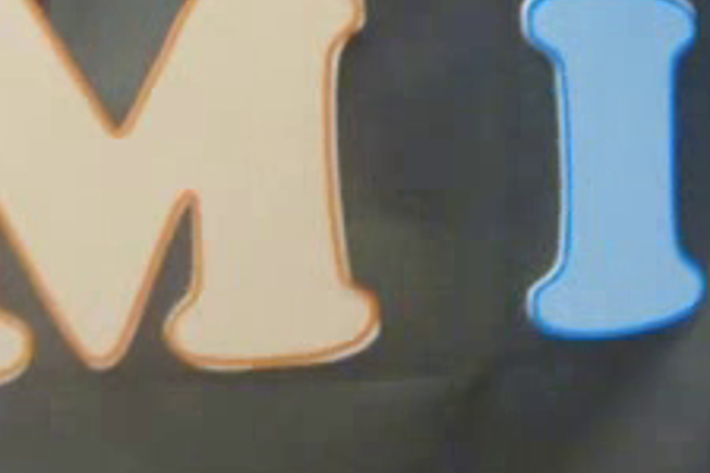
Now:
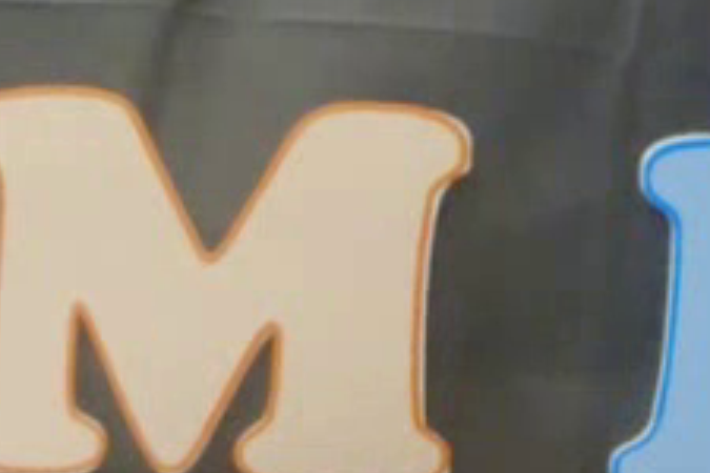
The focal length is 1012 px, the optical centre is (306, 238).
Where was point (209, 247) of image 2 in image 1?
[117, 120]
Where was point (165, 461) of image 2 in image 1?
[96, 351]
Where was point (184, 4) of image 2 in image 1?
out of view
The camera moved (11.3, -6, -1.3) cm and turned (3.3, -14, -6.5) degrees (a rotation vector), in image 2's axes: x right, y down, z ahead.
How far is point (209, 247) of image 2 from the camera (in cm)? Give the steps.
In image 1: (117, 120)
Lens distortion: too large to triangulate
Depth ~ 71.3 cm
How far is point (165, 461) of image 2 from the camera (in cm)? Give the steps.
In image 1: (96, 351)
Lens distortion: too large to triangulate
Depth ~ 70.3 cm
